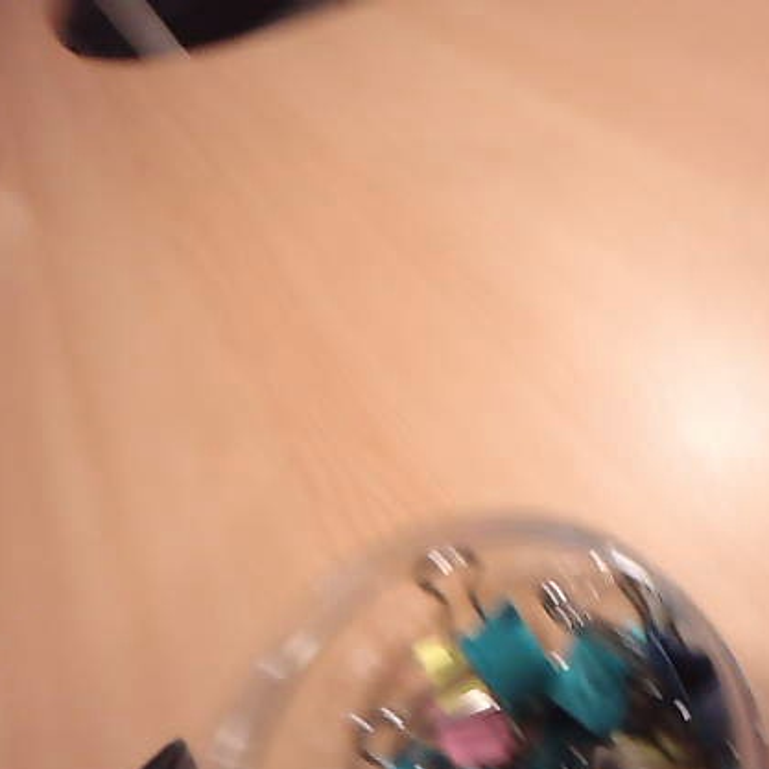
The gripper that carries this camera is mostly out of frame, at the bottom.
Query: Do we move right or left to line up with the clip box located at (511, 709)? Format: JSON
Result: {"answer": "right"}
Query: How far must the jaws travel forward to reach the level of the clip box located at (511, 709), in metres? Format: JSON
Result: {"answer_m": 0.065}
